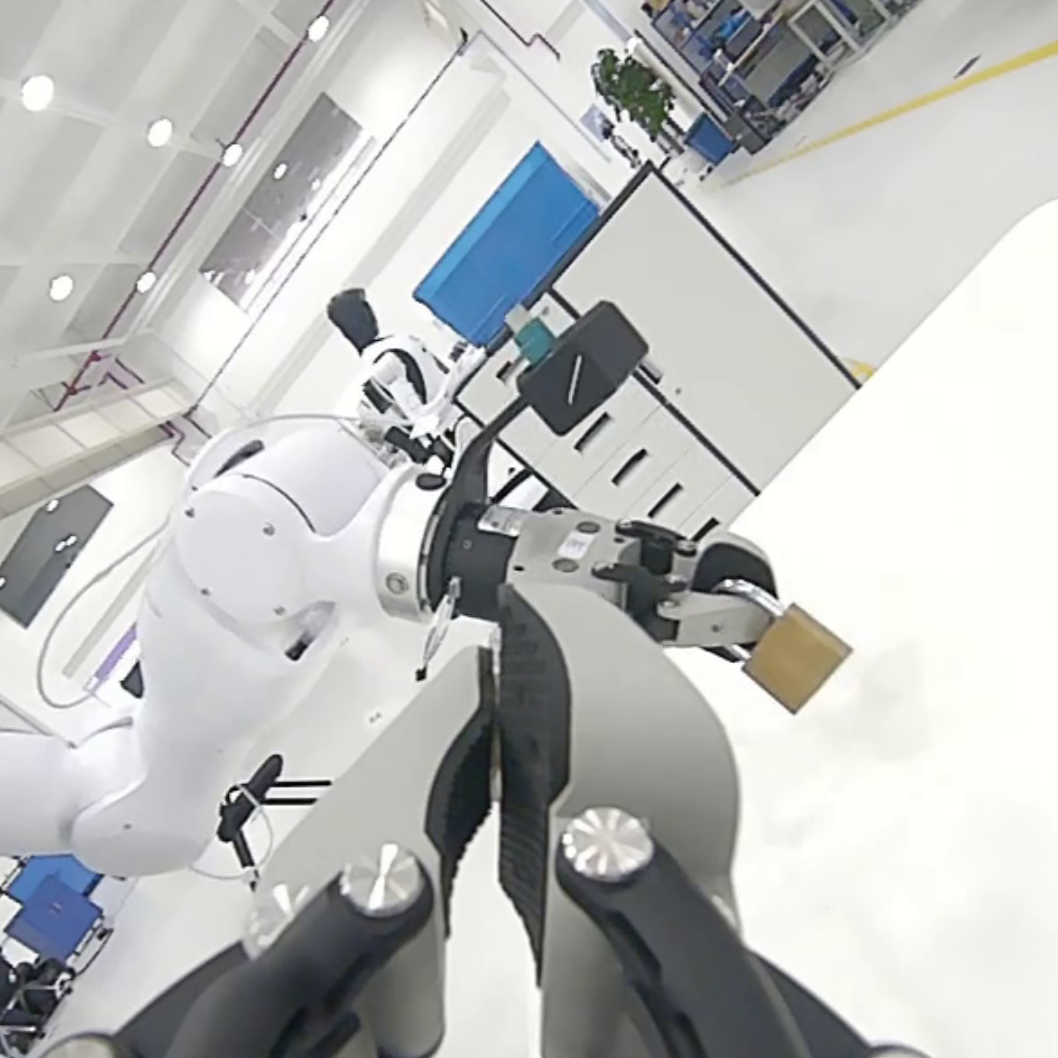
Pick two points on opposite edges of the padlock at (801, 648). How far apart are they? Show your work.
True size ~ 3.8 cm
Endpoints: (765, 691), (823, 624)
Apparent size = sqrt((823 - 765)**2 + (691 - 624)**2) = 89 px
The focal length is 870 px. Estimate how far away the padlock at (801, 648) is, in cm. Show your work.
Depth = focal length * true size / apparent size = 870 * 3.8 / 89 = 37.1 cm
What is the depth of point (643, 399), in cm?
210.0
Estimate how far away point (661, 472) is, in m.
2.138
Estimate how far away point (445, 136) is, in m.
5.835
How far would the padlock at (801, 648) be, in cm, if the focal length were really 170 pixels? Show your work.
Depth = focal length * true size / apparent size = 170 * 3.8 / 89 = 7.3 cm
